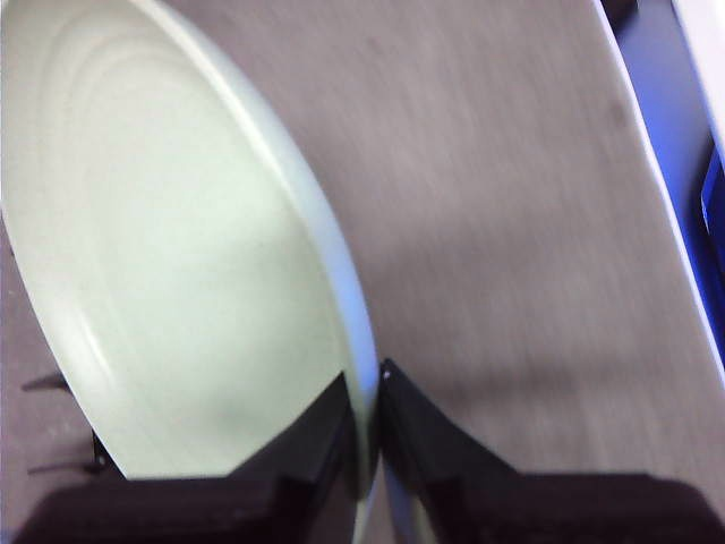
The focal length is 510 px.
The distance from the camera to pixel [445, 137] is 32cm.
Along the camera's viewing axis, pixel [139, 235] is 18cm out.
The camera sees pixel [614, 153] at a depth of 27cm.
